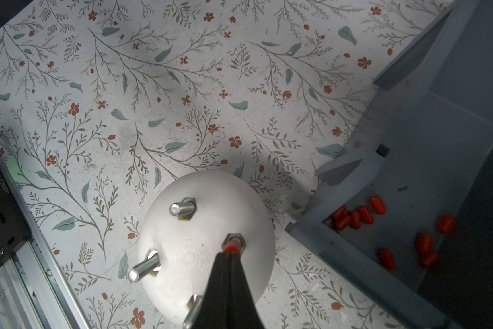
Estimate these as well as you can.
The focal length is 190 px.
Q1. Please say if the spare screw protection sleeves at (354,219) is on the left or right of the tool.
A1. Right, judging by the image.

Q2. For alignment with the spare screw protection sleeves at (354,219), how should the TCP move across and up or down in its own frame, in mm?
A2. Move 137 millimeters to the right and 66 millimeters down.

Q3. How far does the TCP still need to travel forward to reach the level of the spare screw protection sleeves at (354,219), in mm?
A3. 97 millimeters more.

